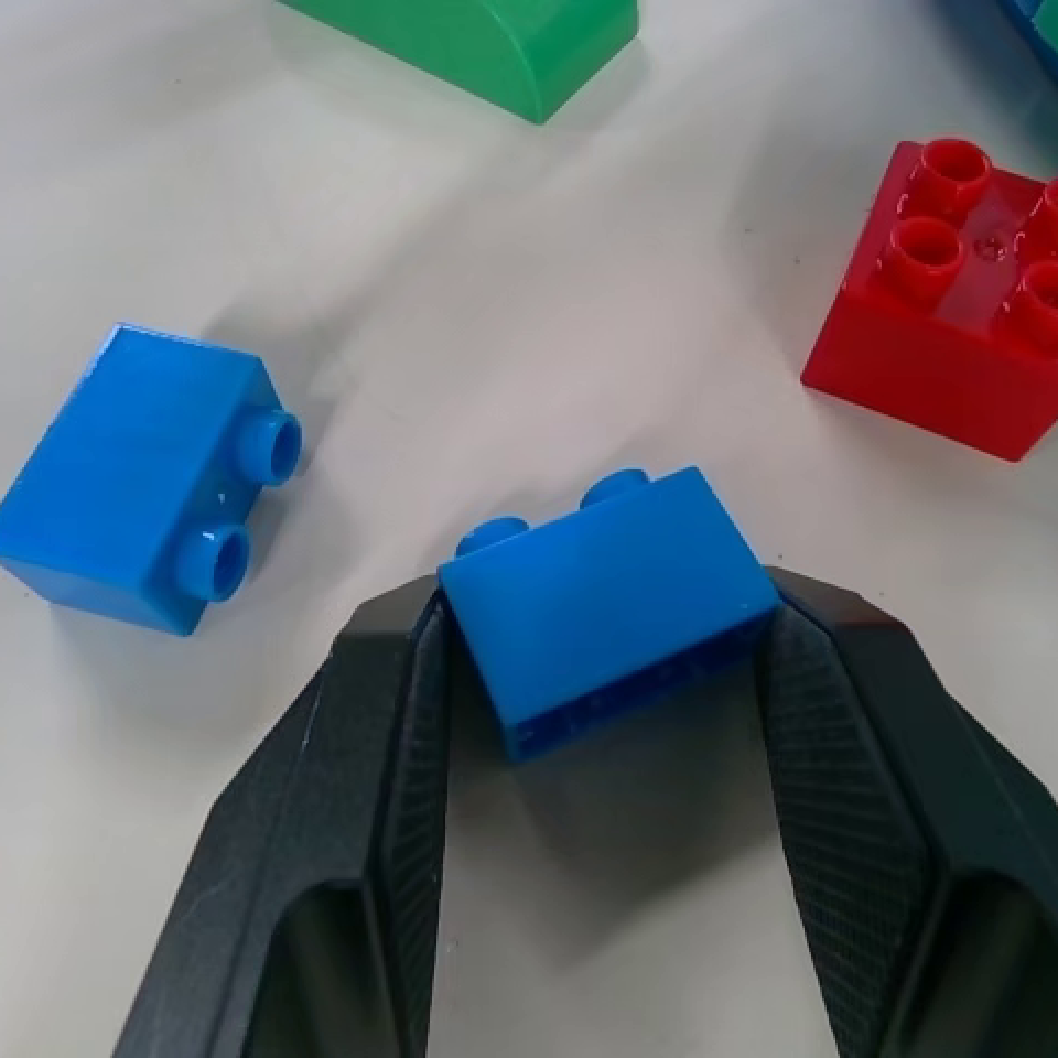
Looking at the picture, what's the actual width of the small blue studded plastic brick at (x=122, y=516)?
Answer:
~1.0 inches.
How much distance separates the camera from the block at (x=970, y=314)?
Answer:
~4.1 inches.
